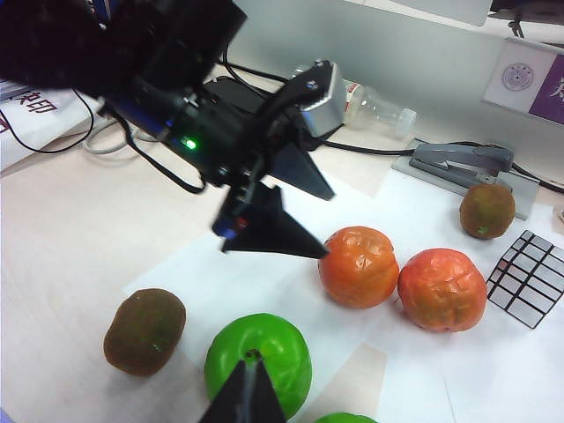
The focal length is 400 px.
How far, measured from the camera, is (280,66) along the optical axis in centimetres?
72.1

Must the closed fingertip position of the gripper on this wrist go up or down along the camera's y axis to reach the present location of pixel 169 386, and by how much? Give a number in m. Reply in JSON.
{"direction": "down", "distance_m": 0.108}

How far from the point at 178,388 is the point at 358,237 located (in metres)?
0.20

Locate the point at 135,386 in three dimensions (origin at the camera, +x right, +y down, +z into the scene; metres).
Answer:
(-0.125, 0.145, 0.331)

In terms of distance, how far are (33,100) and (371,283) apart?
0.56 m

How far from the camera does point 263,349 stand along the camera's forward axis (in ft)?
0.94

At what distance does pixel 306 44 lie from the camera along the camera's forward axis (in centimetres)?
66.6

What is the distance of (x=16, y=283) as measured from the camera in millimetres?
398

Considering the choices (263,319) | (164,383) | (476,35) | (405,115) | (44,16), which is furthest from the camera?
(405,115)

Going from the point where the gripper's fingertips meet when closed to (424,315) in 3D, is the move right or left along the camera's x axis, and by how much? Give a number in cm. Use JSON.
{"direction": "right", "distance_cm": 12.9}

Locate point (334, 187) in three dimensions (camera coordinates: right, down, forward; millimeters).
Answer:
(63, -31, 533)

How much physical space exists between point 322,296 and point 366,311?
0.146ft

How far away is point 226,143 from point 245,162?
0.02 m

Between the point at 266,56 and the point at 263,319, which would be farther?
the point at 266,56

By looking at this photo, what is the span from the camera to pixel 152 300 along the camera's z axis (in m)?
0.33

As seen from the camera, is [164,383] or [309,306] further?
[309,306]

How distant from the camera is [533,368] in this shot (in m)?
0.36

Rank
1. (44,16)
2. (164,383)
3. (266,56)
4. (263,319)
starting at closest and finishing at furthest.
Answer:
(44,16) < (263,319) < (164,383) < (266,56)

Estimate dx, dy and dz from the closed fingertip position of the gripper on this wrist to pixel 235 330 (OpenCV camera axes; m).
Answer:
(-0.029, 0.051, 0.199)

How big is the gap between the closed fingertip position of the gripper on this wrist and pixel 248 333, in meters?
0.20

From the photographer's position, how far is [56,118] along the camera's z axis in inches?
22.24

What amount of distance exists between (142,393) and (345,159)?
39.5 cm

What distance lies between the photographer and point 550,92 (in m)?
0.50

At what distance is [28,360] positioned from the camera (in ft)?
1.12

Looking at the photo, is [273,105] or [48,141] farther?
[48,141]

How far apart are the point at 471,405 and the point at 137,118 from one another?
0.35 metres

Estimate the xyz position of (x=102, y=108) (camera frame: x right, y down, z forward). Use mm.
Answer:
(-135, -74, 295)
